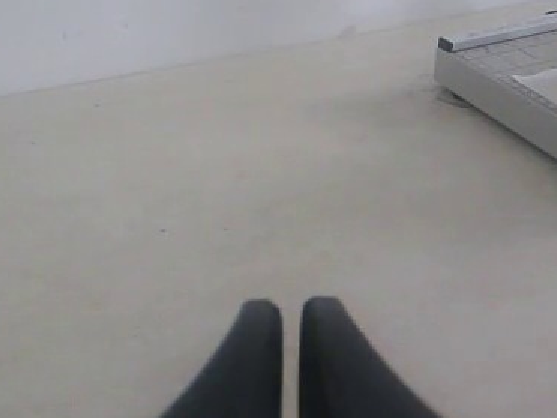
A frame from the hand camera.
Input: Judging by depth only, is pixel (239,50) nearer to the viewer than pixel (62,363)?
Output: No
Input: Distance of pixel (523,242) from camera < 90 centimeters?
Output: Yes
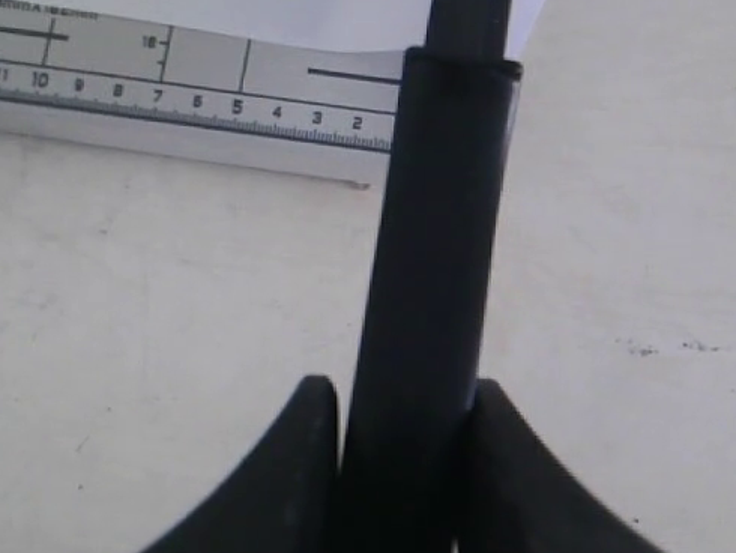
Input: Distance of pixel (494,152) from camera < 7 centimeters?
Output: No
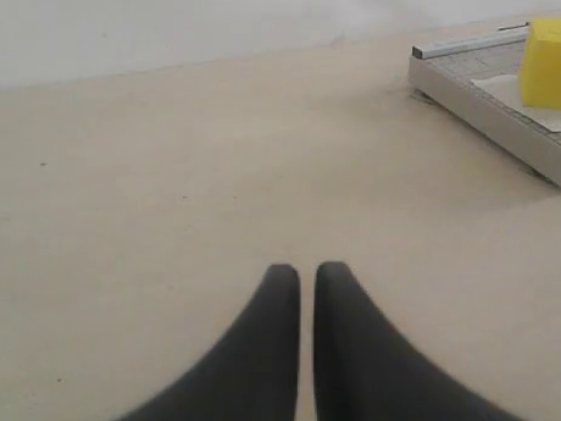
Input: Distance of pixel (4,233) from camera < 84 centimeters?
Output: Yes
